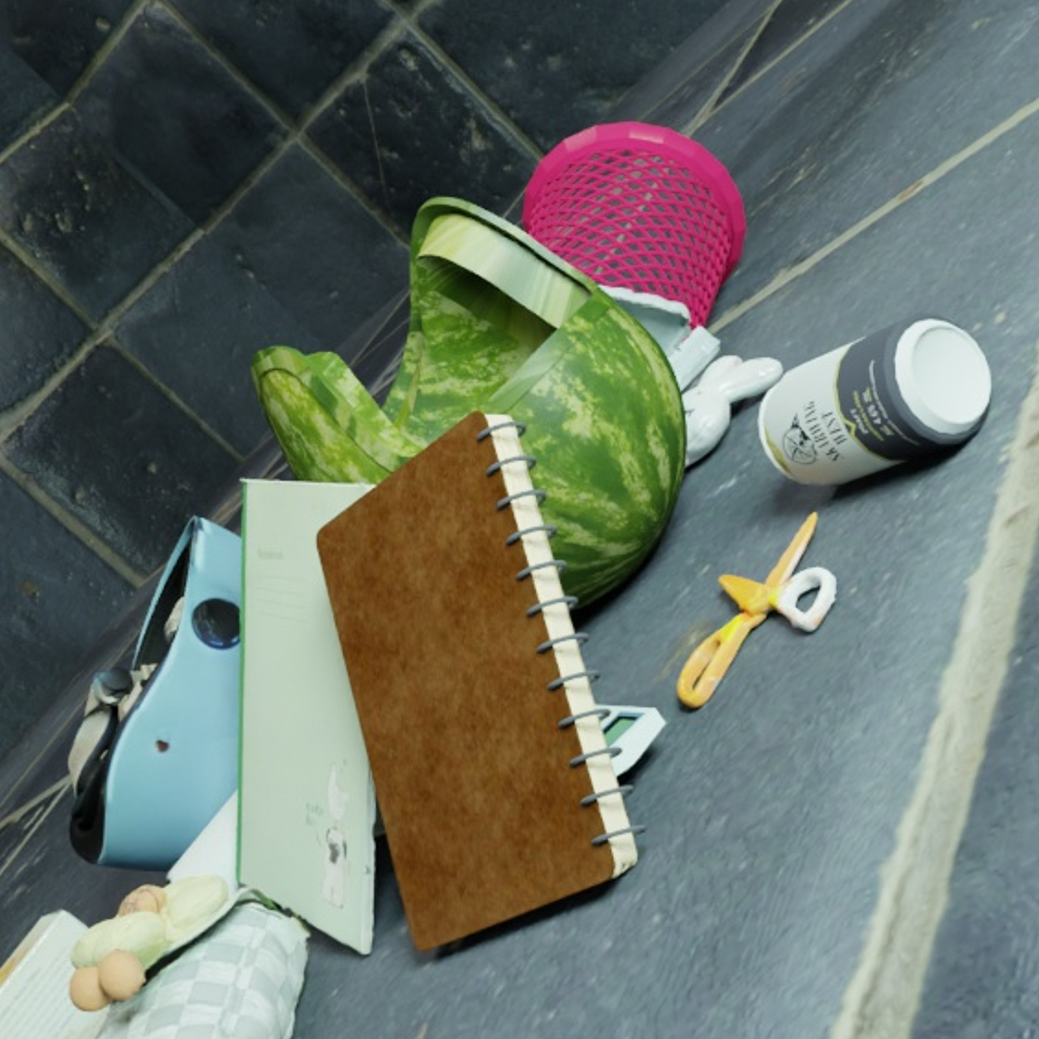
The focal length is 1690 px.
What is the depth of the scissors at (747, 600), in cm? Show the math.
Opposite edges: (814, 513), (678, 700)
Real span across the line of sight ~ 11.4 cm
Span in pixels = sqrt((814 - 678)**2 + (700 - 513)**2) = 231 px
Distance from the camera = focal length * real span / span in pixels = 1690 * 11.4 / 231 = 83.4 cm
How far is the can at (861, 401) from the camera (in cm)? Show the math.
Opposite edges: (761, 442), (989, 366)
Real span across the line of sight ~ 12.0 cm
Span in pixels = sqrt((989 - 761)**2 + (442 - 366)**2) = 240 px
Distance from the camera = focal length * real span / span in pixels = 1690 * 12.0 / 240 = 84.5 cm
